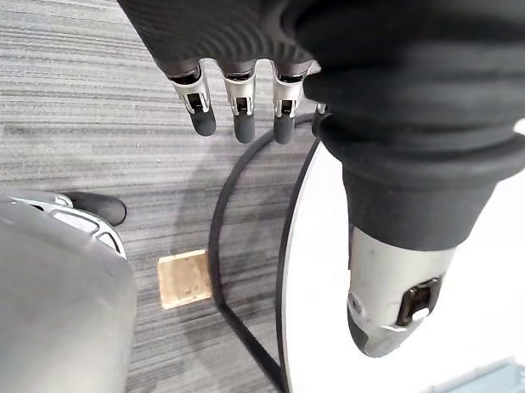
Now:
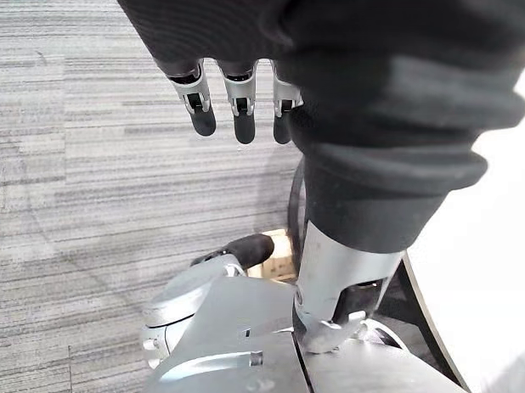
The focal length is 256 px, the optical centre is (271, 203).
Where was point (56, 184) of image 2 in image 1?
out of view
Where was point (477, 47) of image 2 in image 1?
on the gripper
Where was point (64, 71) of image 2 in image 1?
out of view
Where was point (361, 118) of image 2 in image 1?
on the gripper
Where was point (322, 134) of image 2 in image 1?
on the gripper
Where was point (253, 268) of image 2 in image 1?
[166, 290]
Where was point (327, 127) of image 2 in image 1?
on the gripper
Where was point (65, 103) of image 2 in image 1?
out of view
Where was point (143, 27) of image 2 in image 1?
on the gripper
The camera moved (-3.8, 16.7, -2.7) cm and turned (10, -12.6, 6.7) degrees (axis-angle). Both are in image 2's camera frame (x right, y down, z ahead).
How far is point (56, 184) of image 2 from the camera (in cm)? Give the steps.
In image 1: out of view, so can't triangulate
Depth by eye ≈ 55.1 cm
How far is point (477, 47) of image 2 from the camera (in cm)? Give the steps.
In image 1: it moves with the camera, so can't triangulate
Depth by eye ≈ 4.2 cm
